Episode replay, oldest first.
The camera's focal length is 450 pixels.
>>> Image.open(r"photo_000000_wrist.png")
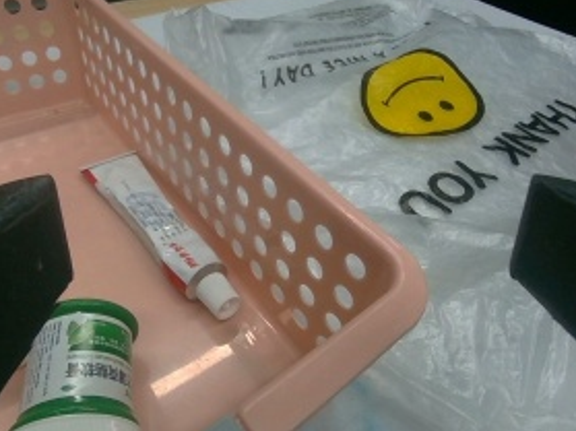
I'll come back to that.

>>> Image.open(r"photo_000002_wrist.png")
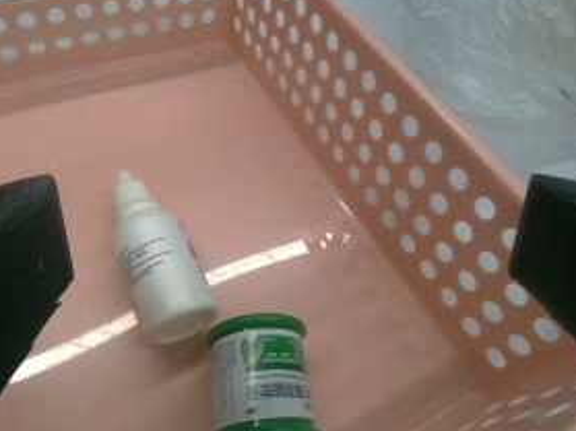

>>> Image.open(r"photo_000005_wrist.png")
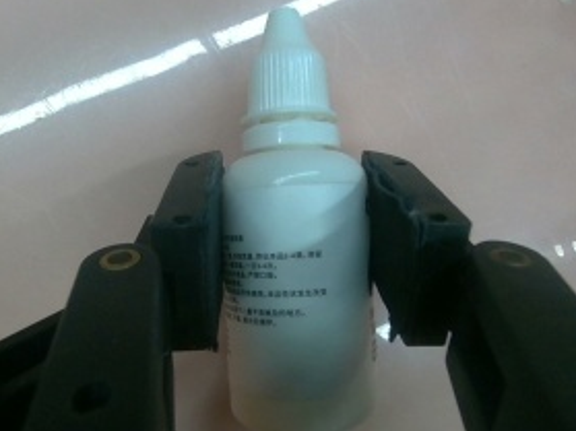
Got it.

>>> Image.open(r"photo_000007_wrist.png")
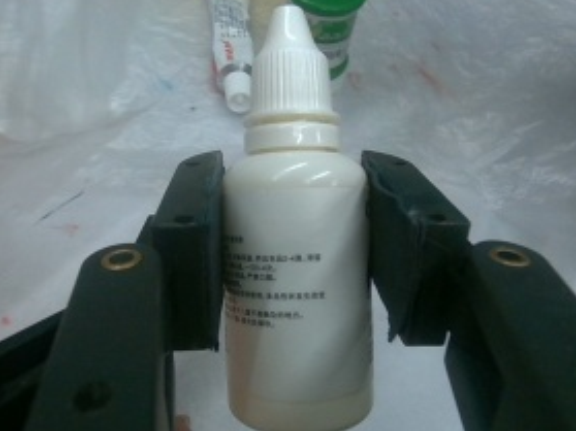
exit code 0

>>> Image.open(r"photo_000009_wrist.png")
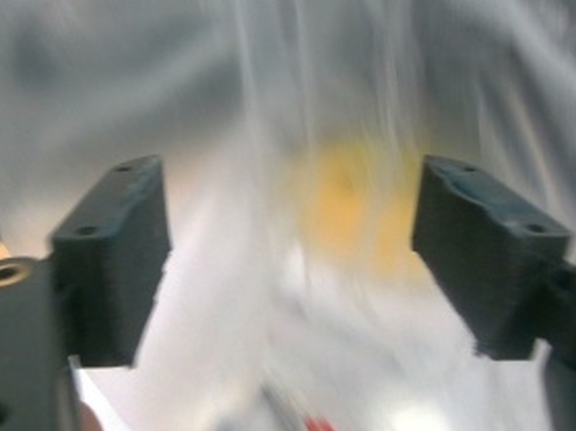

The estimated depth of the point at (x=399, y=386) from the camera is thirty-one centimetres.
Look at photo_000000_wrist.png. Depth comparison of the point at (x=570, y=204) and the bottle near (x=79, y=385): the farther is the bottle near (x=79, y=385).
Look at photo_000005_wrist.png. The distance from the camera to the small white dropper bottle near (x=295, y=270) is eight centimetres.
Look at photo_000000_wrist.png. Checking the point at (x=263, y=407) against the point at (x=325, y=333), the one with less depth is the point at (x=263, y=407).
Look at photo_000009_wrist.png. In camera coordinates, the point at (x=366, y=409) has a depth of twenty-nine centimetres.
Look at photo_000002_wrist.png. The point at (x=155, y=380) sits eighteen centimetres from the camera.
